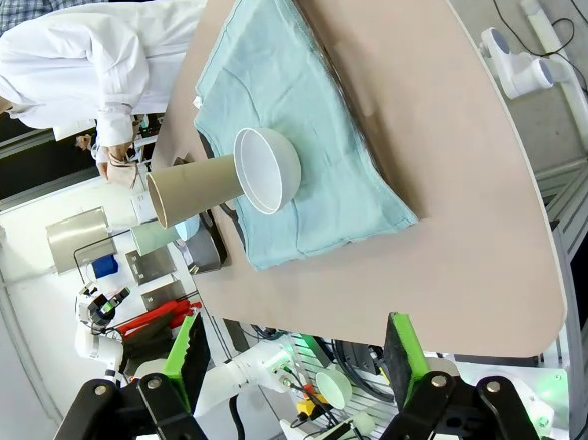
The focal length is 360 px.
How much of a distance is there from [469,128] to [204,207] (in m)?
0.386

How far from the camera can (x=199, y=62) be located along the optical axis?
0.622 m

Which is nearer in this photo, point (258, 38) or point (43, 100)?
point (258, 38)

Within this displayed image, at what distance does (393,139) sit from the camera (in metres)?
0.336

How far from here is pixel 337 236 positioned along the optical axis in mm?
408

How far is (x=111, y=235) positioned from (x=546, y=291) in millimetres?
4477

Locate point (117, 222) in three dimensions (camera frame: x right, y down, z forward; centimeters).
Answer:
(-215.0, 2.1, 411.2)

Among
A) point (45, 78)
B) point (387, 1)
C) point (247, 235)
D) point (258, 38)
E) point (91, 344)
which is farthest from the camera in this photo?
point (91, 344)

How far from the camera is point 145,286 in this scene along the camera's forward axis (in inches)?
160.97

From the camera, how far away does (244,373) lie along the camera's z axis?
3.446 ft

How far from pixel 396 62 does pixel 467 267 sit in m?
0.197

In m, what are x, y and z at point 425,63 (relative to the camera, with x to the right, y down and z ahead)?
(0.111, -0.132, 0.275)

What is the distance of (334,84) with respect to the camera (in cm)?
34.1

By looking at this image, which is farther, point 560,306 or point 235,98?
point 235,98

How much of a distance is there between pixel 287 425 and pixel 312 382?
1.145 ft

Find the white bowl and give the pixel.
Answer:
(266, 169)

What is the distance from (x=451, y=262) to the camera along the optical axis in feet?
1.068

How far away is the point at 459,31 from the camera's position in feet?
0.780
